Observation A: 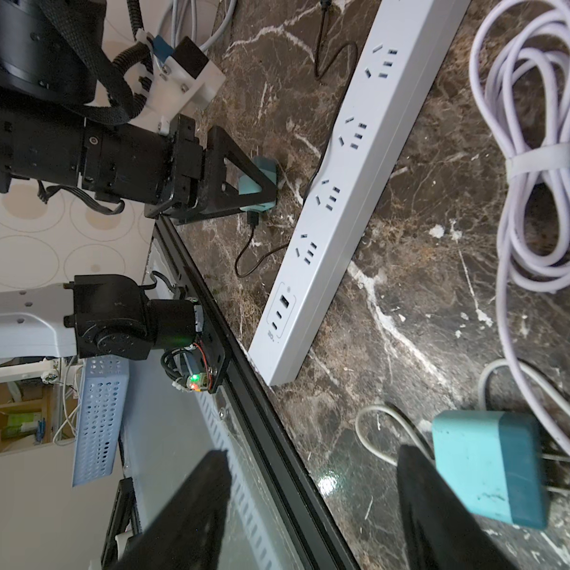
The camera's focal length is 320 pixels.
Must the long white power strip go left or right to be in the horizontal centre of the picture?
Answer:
left
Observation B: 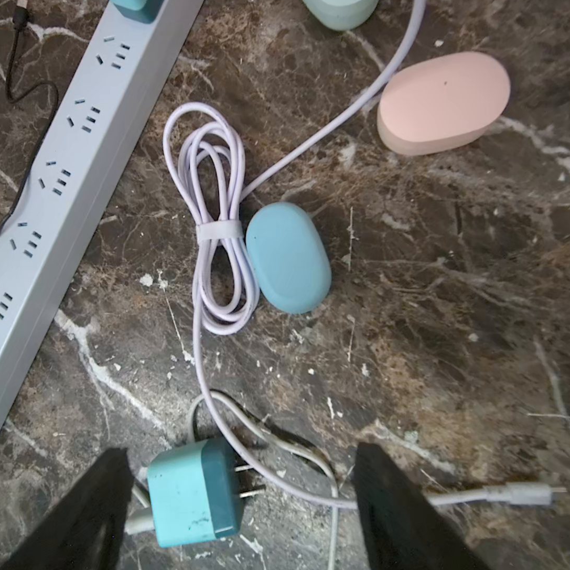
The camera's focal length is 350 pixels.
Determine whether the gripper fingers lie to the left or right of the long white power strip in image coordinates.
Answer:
right
